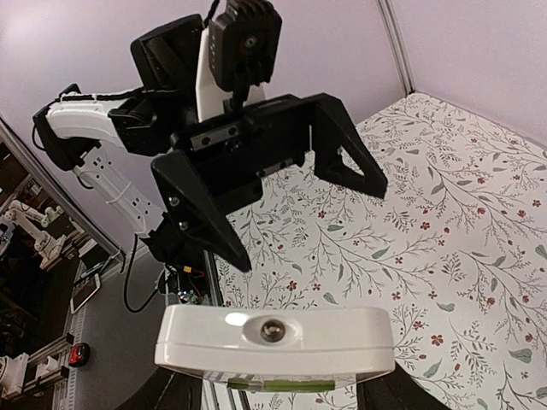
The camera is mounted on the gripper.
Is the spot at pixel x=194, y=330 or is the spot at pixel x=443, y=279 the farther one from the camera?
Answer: the spot at pixel x=443, y=279
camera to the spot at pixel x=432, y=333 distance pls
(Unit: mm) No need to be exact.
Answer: roughly 322 millimeters
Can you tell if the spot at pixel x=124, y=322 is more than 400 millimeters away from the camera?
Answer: yes
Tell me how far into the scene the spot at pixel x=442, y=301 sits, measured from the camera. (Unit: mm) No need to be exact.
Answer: roughly 346 millimeters
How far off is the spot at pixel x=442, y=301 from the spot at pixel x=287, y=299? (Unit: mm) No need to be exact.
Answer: roughly 248 millimeters
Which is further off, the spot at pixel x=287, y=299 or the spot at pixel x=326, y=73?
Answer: the spot at pixel x=326, y=73
